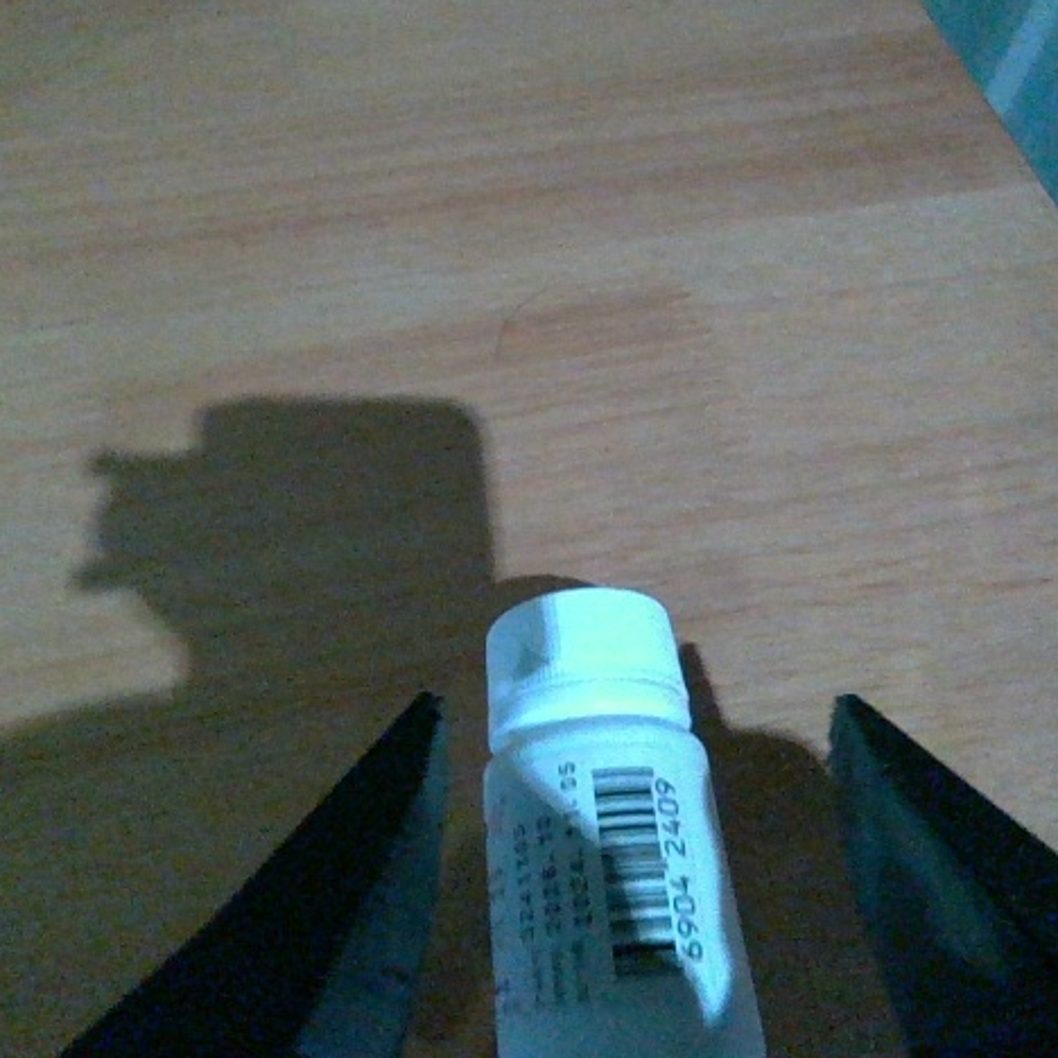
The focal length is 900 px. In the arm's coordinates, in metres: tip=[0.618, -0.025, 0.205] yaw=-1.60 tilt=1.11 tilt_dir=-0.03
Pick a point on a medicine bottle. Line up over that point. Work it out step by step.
Medicine bottle: at (593, 842)
Going straight down, the gripper lands at: (629, 728)
Error right in the picture ≈ -0.004 m
Error up in the picture ≈ -0.012 m
Picture right, in the arm's axes = (cos(yaw), sin(yaw)) = (cos(-1.60), sin(-1.60)) = (-0.029, -1.000)
Picture up, in the arm's axes = (-sin(yaw), cos(yaw)) = (1.000, -0.029)
Move = error right × picture right + error up × picture up = -0.004 × (-0.029, -1.000) + (-0.012) × (1.000, -0.029) = (-0.012, 0.004) m
Goal = tip + move = (0.618, -0.025) + (-0.012, 0.004) = (0.606, -0.021) m
Length of the move = √((-0.012)² + 0.004²) = 0.013 m
Lined up already (within 0.02 m)? 0.013 < 0.02, so yes
